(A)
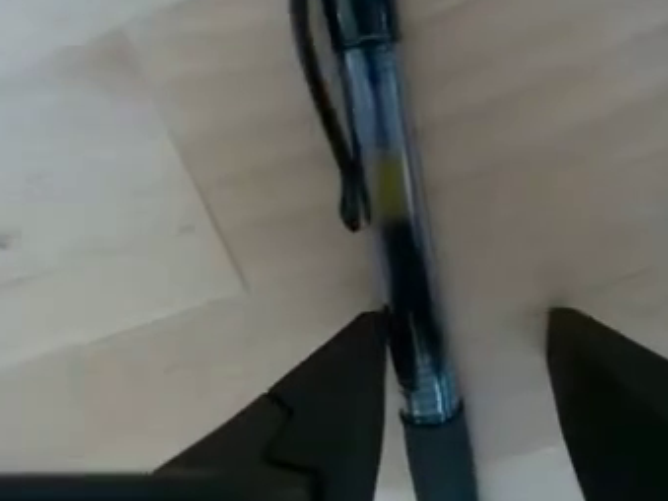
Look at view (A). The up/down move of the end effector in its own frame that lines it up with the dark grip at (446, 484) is 0.016 m down.
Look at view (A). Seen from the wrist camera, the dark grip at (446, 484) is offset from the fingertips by 0.004 m left.
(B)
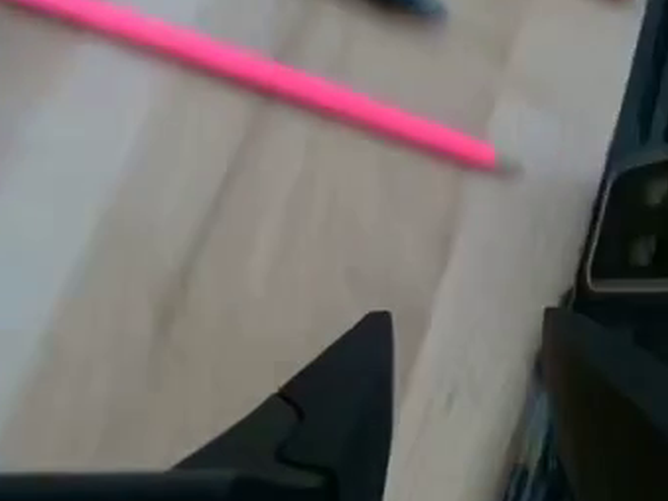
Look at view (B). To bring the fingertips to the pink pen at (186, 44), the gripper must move 0.065 m left, 0.042 m up and 0.068 m forward.
